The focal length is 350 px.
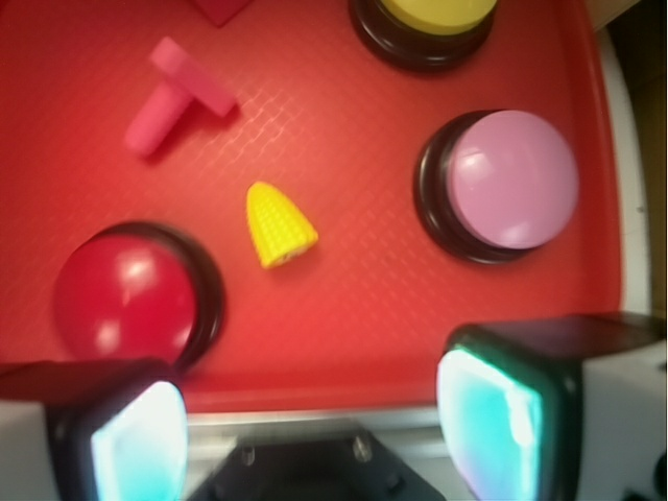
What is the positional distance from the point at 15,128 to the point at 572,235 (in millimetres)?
341

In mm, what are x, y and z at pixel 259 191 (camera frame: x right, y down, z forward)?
(-30, -33, 179)

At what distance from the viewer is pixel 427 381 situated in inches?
7.49

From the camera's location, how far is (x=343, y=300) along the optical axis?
19.5cm

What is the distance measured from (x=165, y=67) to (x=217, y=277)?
0.346 ft

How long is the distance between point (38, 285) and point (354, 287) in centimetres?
18.0

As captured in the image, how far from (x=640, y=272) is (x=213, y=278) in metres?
0.278

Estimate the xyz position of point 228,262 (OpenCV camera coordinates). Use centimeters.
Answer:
(-5.0, 0.4, 19.2)

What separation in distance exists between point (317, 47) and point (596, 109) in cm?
17.5

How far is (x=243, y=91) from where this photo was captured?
0.633 feet

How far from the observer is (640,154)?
21.6 cm

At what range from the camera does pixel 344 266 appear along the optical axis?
196 millimetres

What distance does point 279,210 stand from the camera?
172mm

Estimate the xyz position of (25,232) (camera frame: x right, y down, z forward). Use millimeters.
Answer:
(-166, -13, 184)

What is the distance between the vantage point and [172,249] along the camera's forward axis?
0.166 metres

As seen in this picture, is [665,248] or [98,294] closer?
[98,294]

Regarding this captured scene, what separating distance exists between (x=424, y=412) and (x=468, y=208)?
0.114 meters

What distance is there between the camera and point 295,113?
0.195m

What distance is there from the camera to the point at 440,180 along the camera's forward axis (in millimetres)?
174

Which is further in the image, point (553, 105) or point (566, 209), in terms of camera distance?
point (553, 105)
